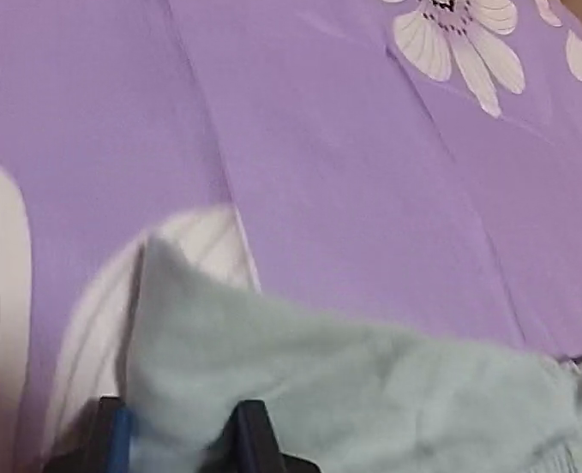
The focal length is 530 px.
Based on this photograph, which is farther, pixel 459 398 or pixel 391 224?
pixel 391 224

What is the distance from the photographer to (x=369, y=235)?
7.83 inches

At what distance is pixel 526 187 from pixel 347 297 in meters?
0.24

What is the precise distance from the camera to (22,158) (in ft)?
0.42

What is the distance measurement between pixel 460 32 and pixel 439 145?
19.7 centimetres

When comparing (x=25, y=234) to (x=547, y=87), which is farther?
(x=547, y=87)

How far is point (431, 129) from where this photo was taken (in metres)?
0.29

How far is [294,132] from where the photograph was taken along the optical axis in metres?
0.21

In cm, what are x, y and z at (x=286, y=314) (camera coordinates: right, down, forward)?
(-0.1, 2.0, 13.7)

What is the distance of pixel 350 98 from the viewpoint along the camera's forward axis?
0.829ft

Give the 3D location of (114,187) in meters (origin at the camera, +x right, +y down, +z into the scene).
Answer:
(-0.049, -0.014, 0.141)

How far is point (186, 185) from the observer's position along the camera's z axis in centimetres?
15.8

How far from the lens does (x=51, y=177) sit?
13.1 cm

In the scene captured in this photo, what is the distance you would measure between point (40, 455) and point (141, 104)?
11.6cm

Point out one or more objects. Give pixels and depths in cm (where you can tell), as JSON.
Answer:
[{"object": "pants", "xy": [398, 408]}, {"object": "purple flowered bedspread", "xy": [10, 24], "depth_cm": 15.4}]

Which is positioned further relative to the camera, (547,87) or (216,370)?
(547,87)

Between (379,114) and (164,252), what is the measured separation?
0.16m

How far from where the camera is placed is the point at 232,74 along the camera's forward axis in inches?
8.09
